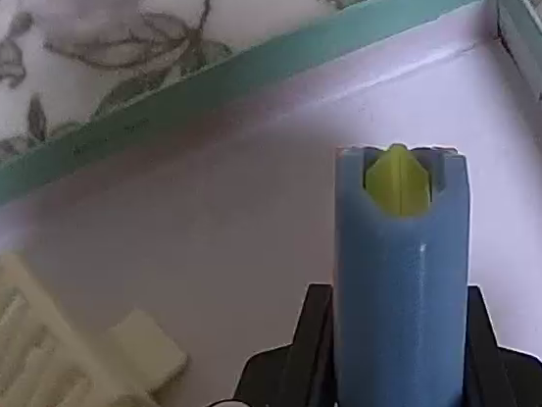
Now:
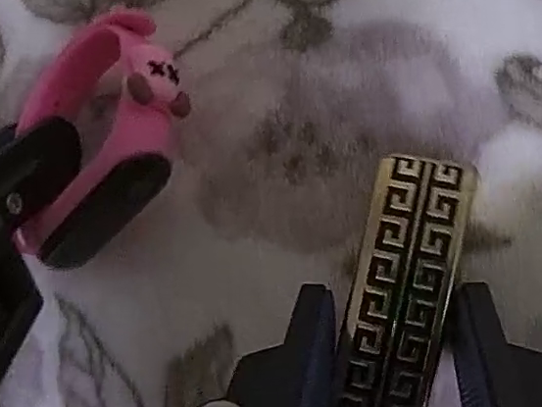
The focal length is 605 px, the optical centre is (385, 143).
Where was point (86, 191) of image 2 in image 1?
moved
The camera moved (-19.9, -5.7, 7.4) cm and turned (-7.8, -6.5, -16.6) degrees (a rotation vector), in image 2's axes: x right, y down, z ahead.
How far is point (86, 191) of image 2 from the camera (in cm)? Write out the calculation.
Match in image 1: it moved, so can't triangulate
Depth by eye ≈ 12.4 cm
